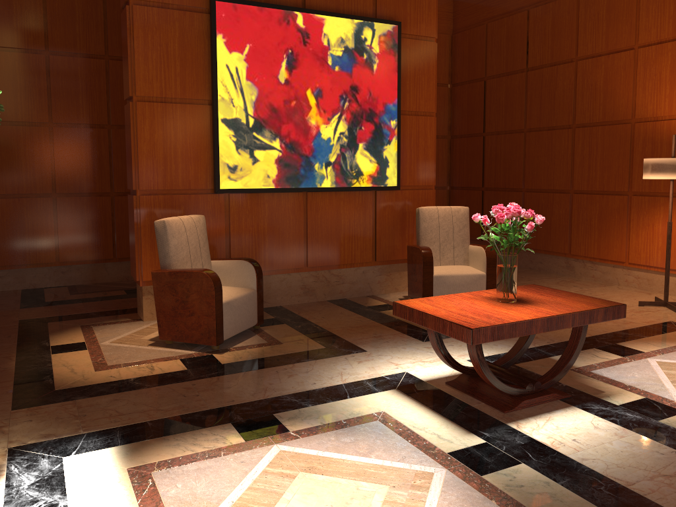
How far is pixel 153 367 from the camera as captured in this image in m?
3.97

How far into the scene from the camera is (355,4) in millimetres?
5868

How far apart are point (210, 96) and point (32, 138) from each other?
2633 mm

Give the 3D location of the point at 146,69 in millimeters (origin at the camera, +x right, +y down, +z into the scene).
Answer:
(-1639, -1372, 5000)

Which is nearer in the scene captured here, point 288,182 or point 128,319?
point 128,319

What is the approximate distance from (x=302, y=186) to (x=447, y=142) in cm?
422

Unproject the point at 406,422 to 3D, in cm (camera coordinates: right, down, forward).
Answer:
(36, 101, 308)

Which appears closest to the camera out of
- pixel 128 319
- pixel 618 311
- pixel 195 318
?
pixel 618 311

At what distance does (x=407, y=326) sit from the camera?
501 cm

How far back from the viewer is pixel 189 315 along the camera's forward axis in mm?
4356

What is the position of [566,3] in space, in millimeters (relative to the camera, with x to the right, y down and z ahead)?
(2805, -2777, 7174)

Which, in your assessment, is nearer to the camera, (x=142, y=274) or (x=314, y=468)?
(x=314, y=468)

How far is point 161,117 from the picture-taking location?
5.09 meters

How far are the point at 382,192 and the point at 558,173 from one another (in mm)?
2636

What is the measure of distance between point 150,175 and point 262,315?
156 centimetres

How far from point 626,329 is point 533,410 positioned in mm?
2131

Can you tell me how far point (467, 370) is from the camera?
11.7 feet

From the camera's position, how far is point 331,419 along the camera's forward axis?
123 inches

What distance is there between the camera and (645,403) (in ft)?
10.9

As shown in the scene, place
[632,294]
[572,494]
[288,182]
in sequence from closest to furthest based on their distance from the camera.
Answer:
1. [572,494]
2. [288,182]
3. [632,294]

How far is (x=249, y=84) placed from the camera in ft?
17.6

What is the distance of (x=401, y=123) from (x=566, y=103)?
2.42m
